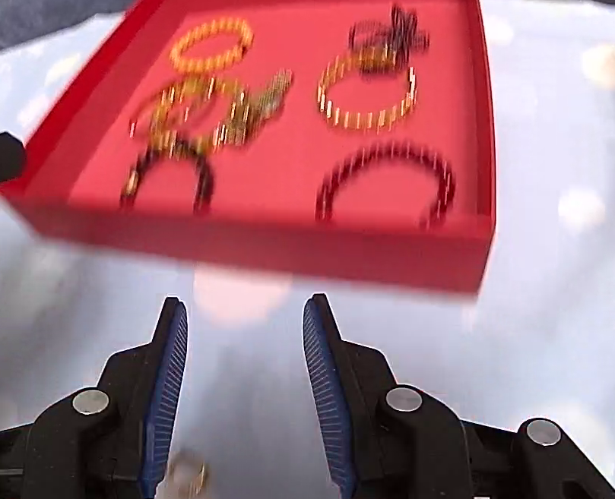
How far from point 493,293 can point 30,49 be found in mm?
522

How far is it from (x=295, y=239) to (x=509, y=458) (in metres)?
0.12

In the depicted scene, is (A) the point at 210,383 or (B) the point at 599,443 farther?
(A) the point at 210,383

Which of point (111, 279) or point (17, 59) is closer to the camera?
point (111, 279)

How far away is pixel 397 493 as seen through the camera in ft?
0.24

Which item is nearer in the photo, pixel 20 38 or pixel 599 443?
pixel 599 443

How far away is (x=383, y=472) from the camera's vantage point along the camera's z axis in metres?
0.07

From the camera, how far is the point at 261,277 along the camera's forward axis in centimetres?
21.0

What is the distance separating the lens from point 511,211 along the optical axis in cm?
20.3

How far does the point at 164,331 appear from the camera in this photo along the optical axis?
103mm

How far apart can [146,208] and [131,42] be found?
194 millimetres

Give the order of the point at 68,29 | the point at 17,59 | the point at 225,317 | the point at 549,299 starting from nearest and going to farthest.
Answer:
the point at 549,299, the point at 225,317, the point at 17,59, the point at 68,29

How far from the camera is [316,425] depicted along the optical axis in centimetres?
17.0

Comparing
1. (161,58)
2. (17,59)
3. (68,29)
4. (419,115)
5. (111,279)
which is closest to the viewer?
(111,279)

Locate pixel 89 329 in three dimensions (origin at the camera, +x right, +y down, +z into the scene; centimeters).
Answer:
(-10.6, 4.2, 21.3)

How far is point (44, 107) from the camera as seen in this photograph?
0.34 metres

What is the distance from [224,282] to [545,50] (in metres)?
0.24

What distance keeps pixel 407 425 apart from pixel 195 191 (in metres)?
0.19

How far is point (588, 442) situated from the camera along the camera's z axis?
5.54 inches

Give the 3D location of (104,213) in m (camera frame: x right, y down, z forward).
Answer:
(-0.089, -0.015, 0.193)

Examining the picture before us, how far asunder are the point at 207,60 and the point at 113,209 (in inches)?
7.08

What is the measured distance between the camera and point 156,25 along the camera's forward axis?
0.33m

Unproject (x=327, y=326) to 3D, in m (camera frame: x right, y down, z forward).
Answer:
(0.005, 0.018, 0.109)
